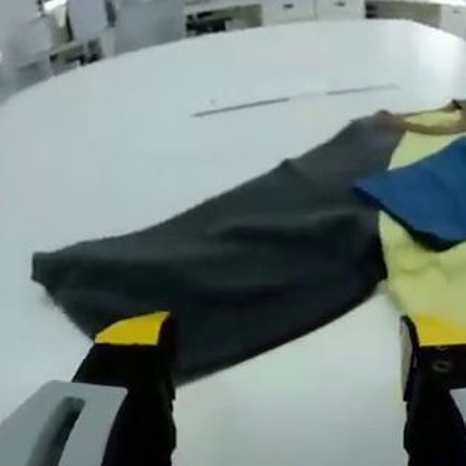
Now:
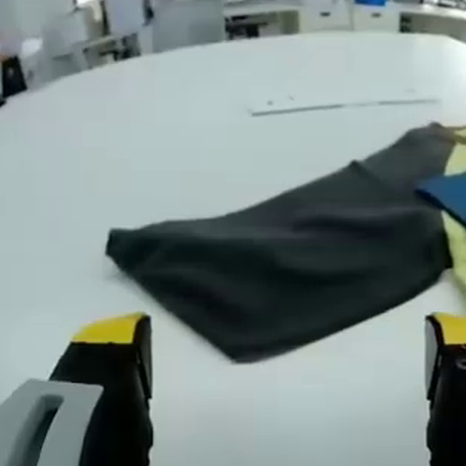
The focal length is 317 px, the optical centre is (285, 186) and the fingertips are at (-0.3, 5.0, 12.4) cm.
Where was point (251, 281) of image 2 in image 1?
[162, 303]
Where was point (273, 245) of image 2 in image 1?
[187, 262]
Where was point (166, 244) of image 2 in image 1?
[80, 266]
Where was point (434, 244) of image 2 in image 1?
[367, 251]
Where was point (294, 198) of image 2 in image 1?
[213, 207]
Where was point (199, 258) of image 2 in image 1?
[112, 281]
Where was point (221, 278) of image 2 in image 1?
[133, 301]
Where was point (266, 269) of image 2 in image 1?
[177, 289]
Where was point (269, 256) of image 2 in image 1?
[183, 274]
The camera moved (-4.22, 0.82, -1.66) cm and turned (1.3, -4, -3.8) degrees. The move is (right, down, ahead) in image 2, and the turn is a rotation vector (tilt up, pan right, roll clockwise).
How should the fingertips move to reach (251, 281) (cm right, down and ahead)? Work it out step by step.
Match in image 1: (162, 303)
Lens distortion: too large to triangulate
Depth by eye ≈ 18.4 cm
Right of the camera ≈ -2.0 cm
Down from the camera ≈ 5.7 cm
From the fingertips = (right, down, depth) − fingertips = (-2.0, 5.7, 18.4) − (-0.3, 5.0, 12.4) = (-1.7, 0.7, 6.0) cm
Between the fingers? no
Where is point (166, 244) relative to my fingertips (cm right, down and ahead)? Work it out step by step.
Match in image 1: (80, 266)
Lens distortion: too large to triangulate
Depth by eye ≈ 18.9 cm
Right of the camera ≈ -7.5 cm
Down from the camera ≈ 3.7 cm
From the fingertips = (right, down, depth) − fingertips = (-7.5, 3.7, 18.9) − (-0.3, 5.0, 12.4) = (-7.2, -1.3, 6.5) cm
Between the fingers? no
